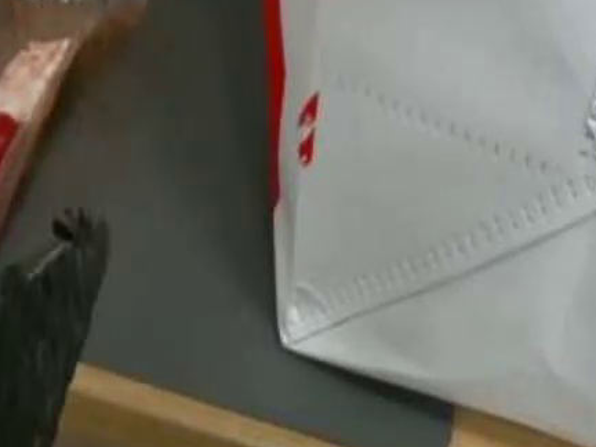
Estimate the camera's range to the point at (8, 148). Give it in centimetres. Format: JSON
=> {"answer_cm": 30.2}
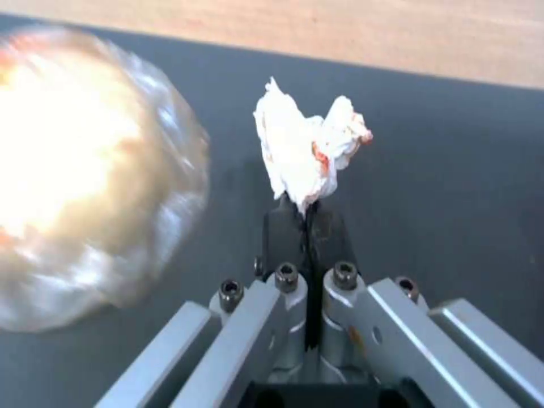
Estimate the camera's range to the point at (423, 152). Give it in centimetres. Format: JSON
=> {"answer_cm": 17.2}
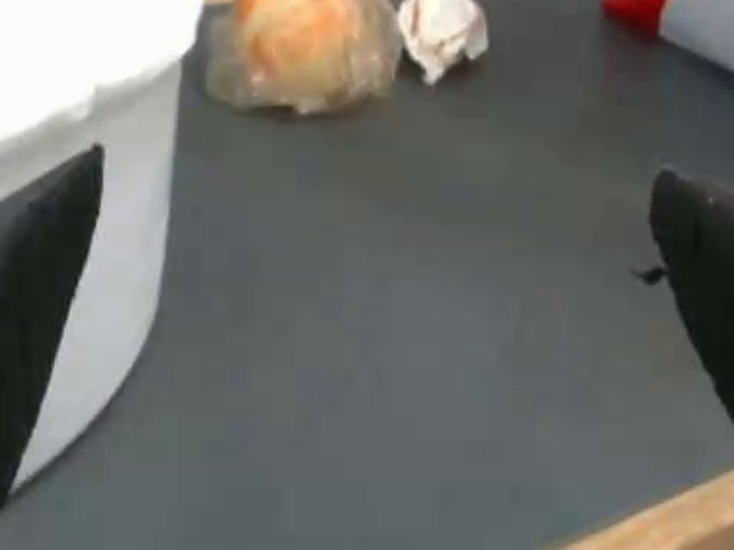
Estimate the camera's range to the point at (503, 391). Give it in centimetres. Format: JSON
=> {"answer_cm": 24.3}
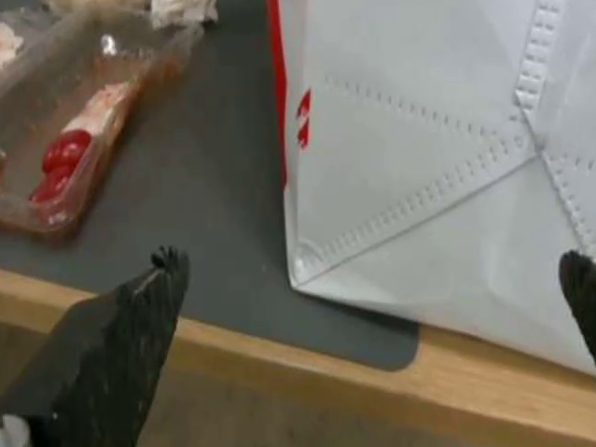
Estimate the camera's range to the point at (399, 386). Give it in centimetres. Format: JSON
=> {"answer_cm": 23.5}
